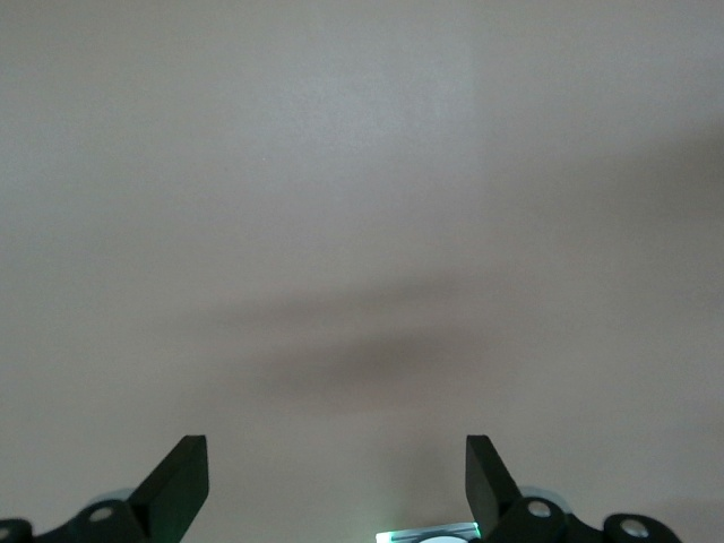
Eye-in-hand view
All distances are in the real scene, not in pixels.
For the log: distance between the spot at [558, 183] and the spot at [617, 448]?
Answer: 39.9 cm
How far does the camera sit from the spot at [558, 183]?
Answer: 56.0 cm
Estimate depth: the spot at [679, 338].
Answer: 60.8 cm
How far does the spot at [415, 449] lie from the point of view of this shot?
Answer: 62.8 cm
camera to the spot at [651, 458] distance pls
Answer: 64.3 cm
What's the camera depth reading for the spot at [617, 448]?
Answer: 63.8 cm
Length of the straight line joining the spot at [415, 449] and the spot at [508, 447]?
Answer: 13.5 cm
